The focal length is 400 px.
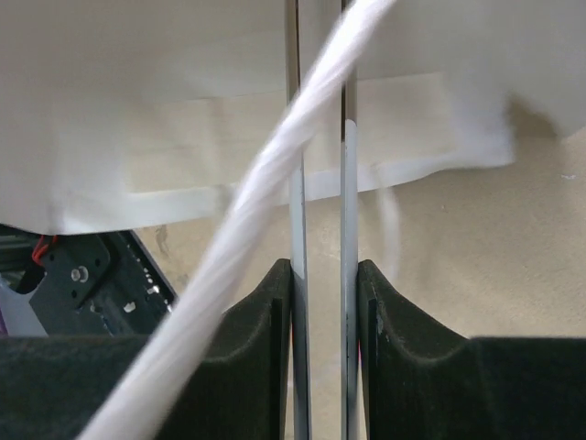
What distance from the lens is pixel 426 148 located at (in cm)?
21.1

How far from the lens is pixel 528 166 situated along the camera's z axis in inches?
7.38

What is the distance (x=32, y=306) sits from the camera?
0.374m

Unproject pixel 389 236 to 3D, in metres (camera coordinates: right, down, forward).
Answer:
(0.056, 0.009, 0.223)

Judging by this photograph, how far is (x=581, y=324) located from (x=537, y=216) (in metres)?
0.056

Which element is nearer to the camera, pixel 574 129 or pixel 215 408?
pixel 215 408

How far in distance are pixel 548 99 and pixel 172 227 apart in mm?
253

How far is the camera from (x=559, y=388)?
0.030 meters

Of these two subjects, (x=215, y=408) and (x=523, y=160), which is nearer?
(x=215, y=408)

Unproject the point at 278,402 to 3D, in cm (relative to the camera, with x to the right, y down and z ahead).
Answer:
(-0.3, 4.3, 9.3)

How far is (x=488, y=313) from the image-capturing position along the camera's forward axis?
19.9 cm

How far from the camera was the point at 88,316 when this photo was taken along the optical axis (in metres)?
0.340

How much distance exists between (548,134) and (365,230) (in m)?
0.107

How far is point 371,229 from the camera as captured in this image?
22.9cm

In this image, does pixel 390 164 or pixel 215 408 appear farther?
pixel 390 164

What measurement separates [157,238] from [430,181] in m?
0.207

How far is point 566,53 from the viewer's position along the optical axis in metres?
0.177

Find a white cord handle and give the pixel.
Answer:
[237, 238]
